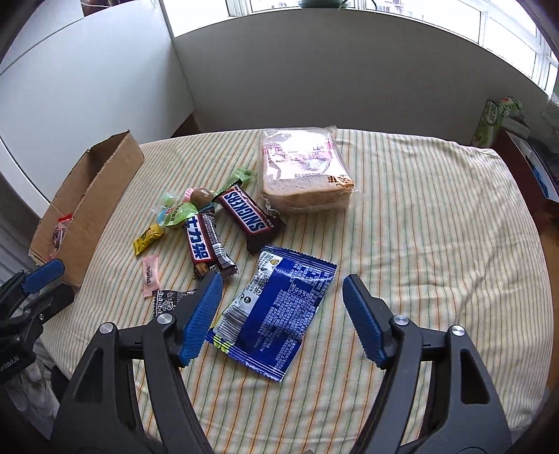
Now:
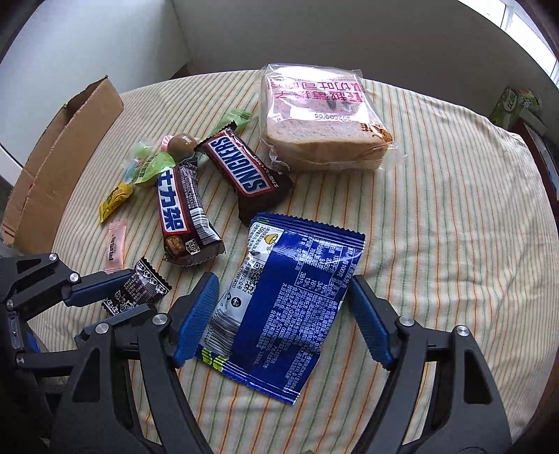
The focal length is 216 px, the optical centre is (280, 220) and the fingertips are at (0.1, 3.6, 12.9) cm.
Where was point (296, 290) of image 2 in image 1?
[288, 295]
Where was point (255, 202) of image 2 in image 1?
[258, 238]
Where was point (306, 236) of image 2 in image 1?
[297, 263]
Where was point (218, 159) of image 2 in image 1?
[230, 208]
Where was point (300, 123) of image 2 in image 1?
[287, 180]
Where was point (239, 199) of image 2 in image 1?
[246, 237]
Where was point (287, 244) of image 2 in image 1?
[284, 266]
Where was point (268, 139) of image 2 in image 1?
[264, 194]
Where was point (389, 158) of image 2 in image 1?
[355, 197]
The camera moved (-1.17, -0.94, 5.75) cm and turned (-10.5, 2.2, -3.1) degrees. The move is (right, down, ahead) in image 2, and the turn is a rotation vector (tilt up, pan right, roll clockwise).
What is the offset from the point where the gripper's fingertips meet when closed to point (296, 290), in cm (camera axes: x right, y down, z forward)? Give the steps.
Same point in image 1: (288, 295)
Lens distortion: small
Corrected for the turn = (288, 295) rotated by (10.5, -2.2, 3.1) degrees = (277, 253)
Parallax in y = 253 − 290 = -37 px
Pixels from centre = 253 − 220 = 33 px
Depth = (focal length × move down − pixels from centre × move ahead) ÷ parallax = (216 × (-0.94) − 33 × 5.75) ÷ (-37) = (-203.04 − 189.75) ÷ (-37) = -392.79 ÷ (-37) = 10.6 cm
Right of the camera ≈ 0.8 cm
Down from the camera ≈ 3.6 cm
Offset = (right, down, depth) − fingertips = (0.8, 3.6, 10.6) − (0.1, 3.6, 12.9) = (0.7, 0.0, -2.3) cm
Would the fingertips close on that exact spot? yes
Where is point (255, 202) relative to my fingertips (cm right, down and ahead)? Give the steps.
Same point in image 1: (258, 238)
Lens distortion: small
Corrected for the turn = (258, 238) rotated by (10.5, -2.2, 3.1) degrees = (250, 197)
Parallax in x = 250 − 255 = -5 px, too small to triangulate
Estimated depth ≈ 13.3 cm
Right of the camera = (x − centre x) × depth ÷ focal length = (255 − 280) × 13.3 ÷ 216 = -1.5 cm
Down from the camera = (y − centre y) × depth ÷ focal length = (202 − 220) × 13.3 ÷ 216 = -1.1 cm
Offset = (right, down, depth) − fingertips = (-1.5, -1.1, 13.3) − (0.1, 3.6, 12.9) = (-1.6, -4.7, 0.4) cm
Would the fingertips close on that exact spot? no
